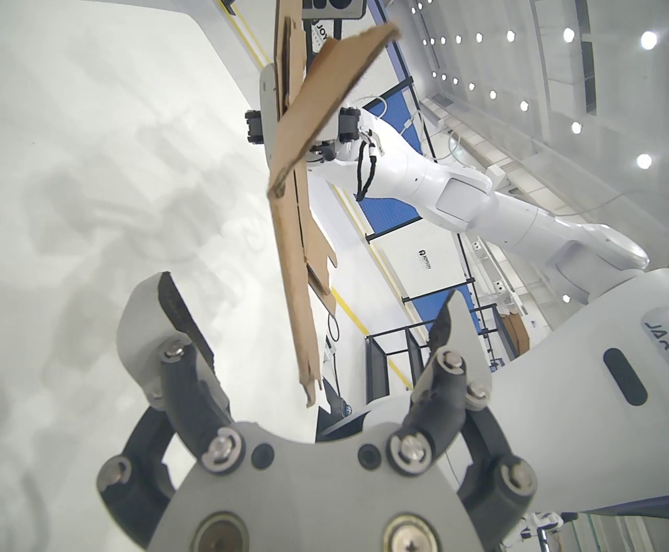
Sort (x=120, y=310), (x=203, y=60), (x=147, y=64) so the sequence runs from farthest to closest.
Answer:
(x=203, y=60)
(x=147, y=64)
(x=120, y=310)

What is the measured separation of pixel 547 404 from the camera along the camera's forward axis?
315 millimetres

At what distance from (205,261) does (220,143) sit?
0.722 feet

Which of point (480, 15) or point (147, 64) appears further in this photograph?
point (480, 15)

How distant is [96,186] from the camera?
8.42 inches

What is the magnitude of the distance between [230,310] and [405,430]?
0.288m

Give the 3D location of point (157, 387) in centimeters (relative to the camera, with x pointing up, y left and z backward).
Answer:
(-3.3, 5.1, -7.6)

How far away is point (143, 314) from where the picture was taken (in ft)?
0.274

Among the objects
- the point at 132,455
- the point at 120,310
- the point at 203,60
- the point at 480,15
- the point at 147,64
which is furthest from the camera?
the point at 480,15

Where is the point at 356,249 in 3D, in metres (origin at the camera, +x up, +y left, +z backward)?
(0.379, -0.443, -3.032)

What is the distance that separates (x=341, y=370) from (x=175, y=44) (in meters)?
1.796

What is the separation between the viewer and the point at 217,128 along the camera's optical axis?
1.316ft

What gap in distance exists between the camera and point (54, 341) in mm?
159

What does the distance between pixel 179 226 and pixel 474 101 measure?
706.9 centimetres

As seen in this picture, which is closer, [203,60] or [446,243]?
[203,60]

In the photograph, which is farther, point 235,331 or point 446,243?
point 446,243

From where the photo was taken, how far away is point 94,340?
0.181 metres

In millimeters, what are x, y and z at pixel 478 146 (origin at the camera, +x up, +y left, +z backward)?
(2863, -3388, -5142)

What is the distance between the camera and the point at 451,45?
4.822 meters

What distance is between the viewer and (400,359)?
2.949 m

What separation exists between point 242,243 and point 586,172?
5.535 metres

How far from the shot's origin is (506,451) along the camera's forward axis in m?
0.067

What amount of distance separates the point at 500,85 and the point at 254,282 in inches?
248.60
